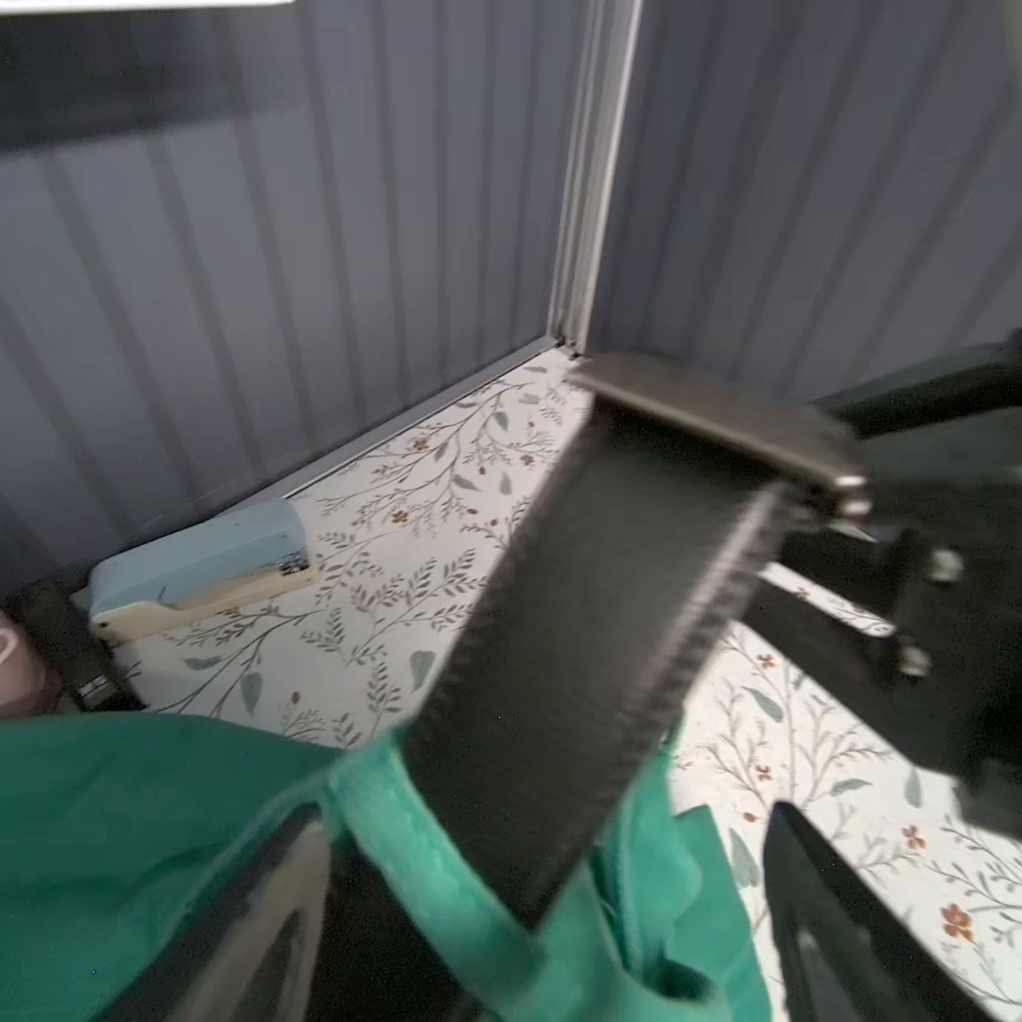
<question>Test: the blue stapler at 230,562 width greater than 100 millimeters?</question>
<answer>No</answer>
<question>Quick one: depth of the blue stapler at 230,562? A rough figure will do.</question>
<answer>42 centimeters</answer>
